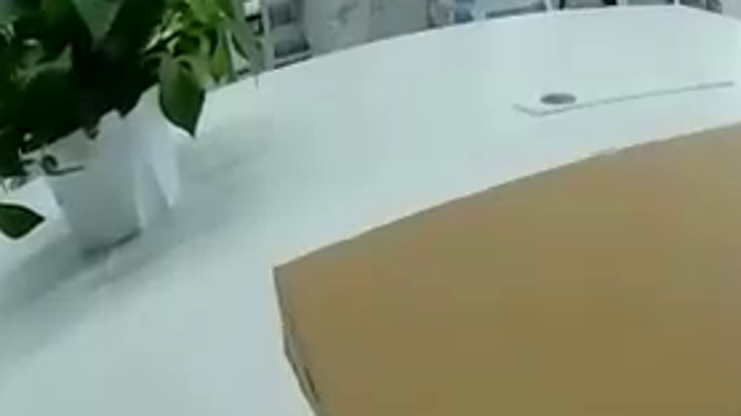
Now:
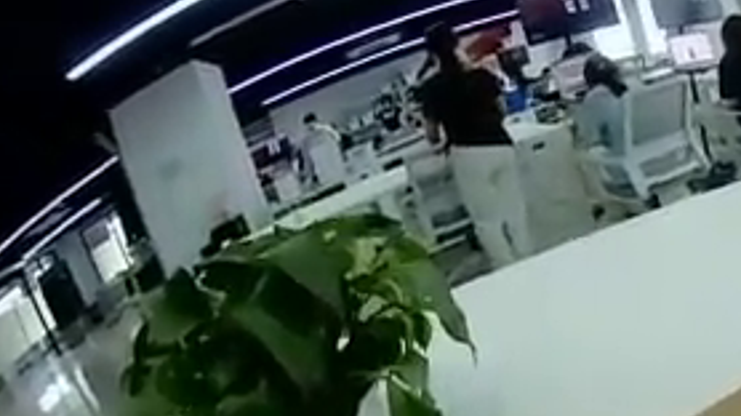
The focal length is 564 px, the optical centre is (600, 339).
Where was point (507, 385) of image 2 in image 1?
[289, 126]
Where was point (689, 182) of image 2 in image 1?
hidden
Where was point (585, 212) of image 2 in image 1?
hidden
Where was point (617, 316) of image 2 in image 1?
[406, 81]
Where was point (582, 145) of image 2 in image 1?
out of view
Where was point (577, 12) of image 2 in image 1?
out of view
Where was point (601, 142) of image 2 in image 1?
out of view
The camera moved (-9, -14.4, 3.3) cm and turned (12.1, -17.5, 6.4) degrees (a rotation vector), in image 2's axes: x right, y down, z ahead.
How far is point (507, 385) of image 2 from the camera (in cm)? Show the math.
In image 1: (289, 126)
Lens distortion: too large to triangulate
Depth by eye ≈ 66.8 cm
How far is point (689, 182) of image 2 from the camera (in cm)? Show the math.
In image 1: hidden, so can't triangulate
Depth by eye ≈ 290.0 cm
